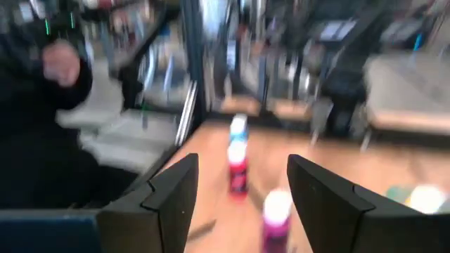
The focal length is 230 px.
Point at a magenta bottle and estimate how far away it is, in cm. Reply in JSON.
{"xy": [278, 199], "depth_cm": 25.6}
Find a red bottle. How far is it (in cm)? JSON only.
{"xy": [238, 146], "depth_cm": 35.5}
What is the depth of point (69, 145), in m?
0.660
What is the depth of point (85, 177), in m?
0.668
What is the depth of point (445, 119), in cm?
59.6
